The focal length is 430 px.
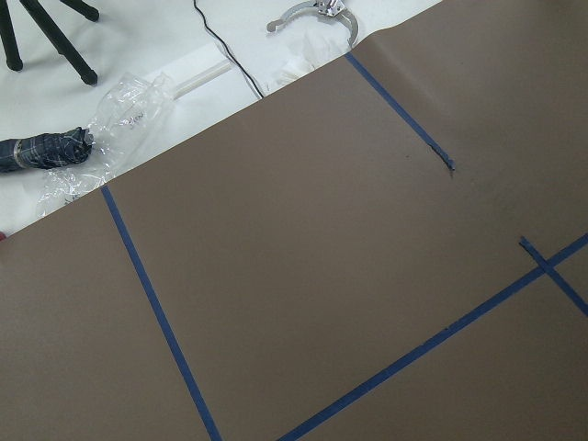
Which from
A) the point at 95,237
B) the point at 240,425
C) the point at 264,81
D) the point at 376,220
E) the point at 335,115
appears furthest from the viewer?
the point at 264,81

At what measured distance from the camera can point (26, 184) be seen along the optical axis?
2.338 feet

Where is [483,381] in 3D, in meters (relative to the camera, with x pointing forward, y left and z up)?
(0.435, -0.193, -0.162)

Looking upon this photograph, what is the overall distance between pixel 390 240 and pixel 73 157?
52.7 cm

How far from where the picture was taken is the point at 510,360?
1.445 feet

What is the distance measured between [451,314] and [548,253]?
0.443ft

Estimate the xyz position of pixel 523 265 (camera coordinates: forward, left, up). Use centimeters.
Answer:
(48.0, -25.7, -4.7)

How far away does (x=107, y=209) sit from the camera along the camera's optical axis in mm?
570

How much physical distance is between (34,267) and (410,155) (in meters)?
0.505

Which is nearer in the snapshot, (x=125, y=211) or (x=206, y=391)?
(x=206, y=391)

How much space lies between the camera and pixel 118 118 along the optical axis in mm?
726

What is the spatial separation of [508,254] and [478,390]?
0.155 m

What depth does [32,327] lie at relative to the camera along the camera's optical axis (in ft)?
1.684

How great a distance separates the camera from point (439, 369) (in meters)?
0.444

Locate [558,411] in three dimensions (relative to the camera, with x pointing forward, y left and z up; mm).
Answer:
(416, -259, -185)

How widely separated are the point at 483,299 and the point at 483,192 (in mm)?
135

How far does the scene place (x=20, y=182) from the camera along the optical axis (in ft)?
2.350

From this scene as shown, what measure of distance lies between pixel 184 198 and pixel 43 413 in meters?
0.292

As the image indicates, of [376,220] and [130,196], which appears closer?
[376,220]

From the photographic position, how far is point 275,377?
1.506ft

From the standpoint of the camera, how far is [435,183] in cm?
53.4

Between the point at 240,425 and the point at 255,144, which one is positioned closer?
the point at 240,425

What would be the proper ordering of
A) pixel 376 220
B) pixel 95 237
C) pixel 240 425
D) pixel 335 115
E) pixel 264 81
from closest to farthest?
pixel 240 425 → pixel 376 220 → pixel 95 237 → pixel 335 115 → pixel 264 81
